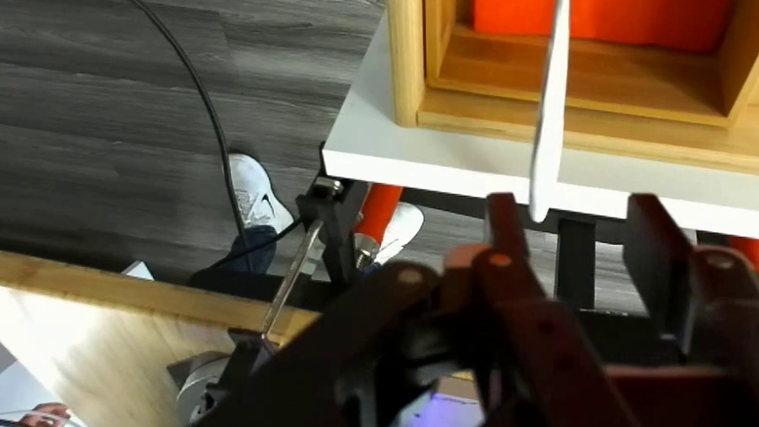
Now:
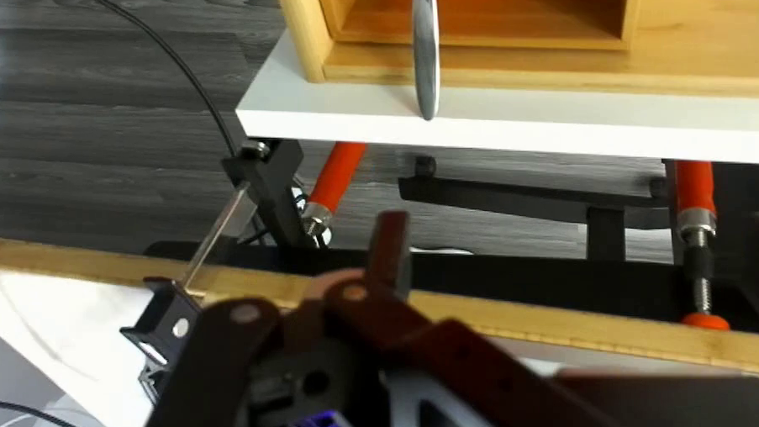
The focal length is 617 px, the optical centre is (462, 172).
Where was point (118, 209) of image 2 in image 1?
[66, 180]
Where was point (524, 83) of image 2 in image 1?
[625, 150]
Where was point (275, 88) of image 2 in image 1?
[361, 128]
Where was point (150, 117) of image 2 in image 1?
[113, 88]
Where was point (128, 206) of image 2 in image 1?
[78, 177]
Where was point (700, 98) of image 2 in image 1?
out of view
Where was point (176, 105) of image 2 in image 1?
[143, 78]
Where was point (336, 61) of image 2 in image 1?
[431, 108]
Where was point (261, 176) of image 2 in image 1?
[336, 217]
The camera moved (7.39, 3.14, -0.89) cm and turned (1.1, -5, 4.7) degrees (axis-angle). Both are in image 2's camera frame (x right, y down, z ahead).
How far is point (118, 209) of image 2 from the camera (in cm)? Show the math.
In image 1: (66, 180)
Lens distortion: small
With the camera's turn undone = (66, 180) rotated by (-1.1, 5, -4.7) degrees = (140, 220)
Shift in x = 140 - 118 = 22 px
Pixels from centre = 140 - 462 = -322 px
Depth = (focal length * move right - pixels from centre * move ahead) / shift = (617 * 7.39 - (-322) * (-0.89)) / 22 = (4559.63 - 286.58) / 22 = 4273.05 / 22 = 194.2 cm
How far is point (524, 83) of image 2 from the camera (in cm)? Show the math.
In image 1: (625, 150)
Lens distortion: small
With the camera's turn undone = (625, 150) rotated by (-1.1, 5, -4.7) degrees = (682, 146)
Shift in x = 682 - 524 = 158 px
Pixels from centre = 682 - 462 = 220 px
Depth = (focal length * move right - pixels from centre * move ahead) / shift = (617 * 7.39 - 220 * (-0.89)) / 158 = (4559.63 - (-195.8)) / 158 = 4755.43 / 158 = 30.1 cm
